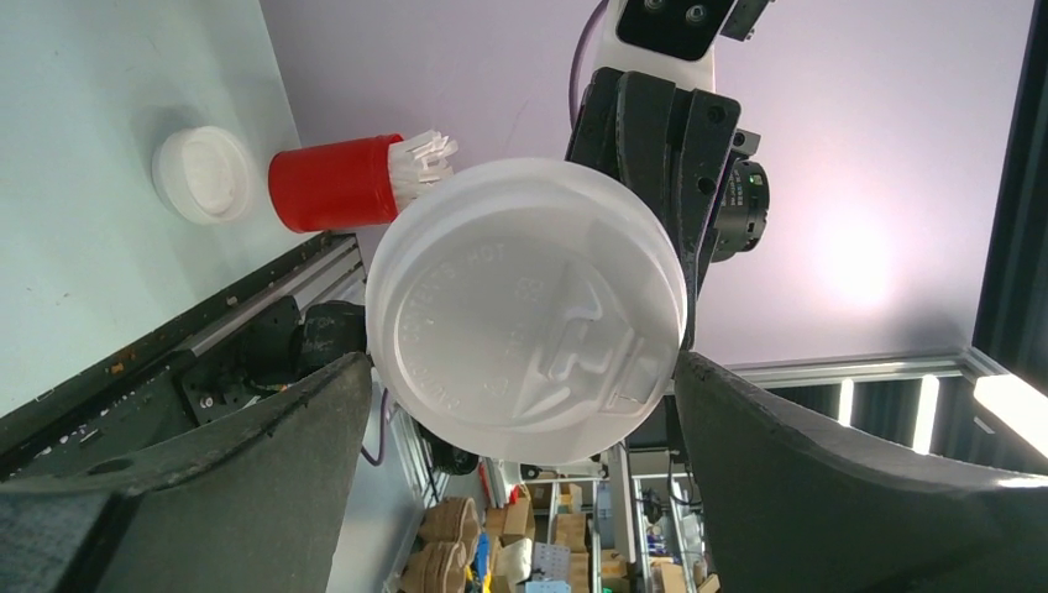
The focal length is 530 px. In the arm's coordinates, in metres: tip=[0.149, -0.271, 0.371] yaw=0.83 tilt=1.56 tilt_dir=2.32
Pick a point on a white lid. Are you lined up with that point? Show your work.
White lid: at (525, 297)
Where the gripper would land if lowered straight down: (521, 361)
Gap right in the image ≈ -0.021 m
Gap up in the image ≈ 0.007 m
Image right, in the arm's axes = (cos(yaw), sin(yaw)) = (cos(0.83), sin(0.83)) = (0.675, 0.738)
Image up, in the arm's axes = (-sin(yaw), cos(yaw)) = (-0.738, 0.675)
Move = gap right × image right + gap up × image up = -0.021 × (0.675, 0.738) + 0.007 × (-0.738, 0.675) = (-0.019, -0.011) m
Goal = tip + move = (0.149, -0.271) + (-0.019, -0.011) = (0.130, -0.282) m
Length of the move = √((-0.019)² + (-0.011)²) = 0.022 m
Lined up (within 0.02 m)? 0.022 ≥ 0.02, so no
